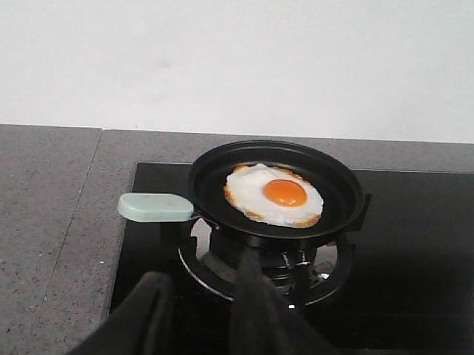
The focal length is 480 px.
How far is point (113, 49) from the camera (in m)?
0.642
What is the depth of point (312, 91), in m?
0.685
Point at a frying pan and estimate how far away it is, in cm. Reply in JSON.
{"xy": [337, 184], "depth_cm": 46.8}
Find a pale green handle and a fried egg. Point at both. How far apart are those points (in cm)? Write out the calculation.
Pale green handle: pixel (136, 206), depth ≈ 35.6 cm
Fried egg: pixel (271, 195), depth ≈ 45.1 cm
Offset across the image ≈ 11.3 cm
Depth offset = 45.1 − 35.6 = 9.5 cm
Total distance = √(offset across the image² + depth offset²) = √(11.3² + 9.5²) = 14.8 cm
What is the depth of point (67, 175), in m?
0.602
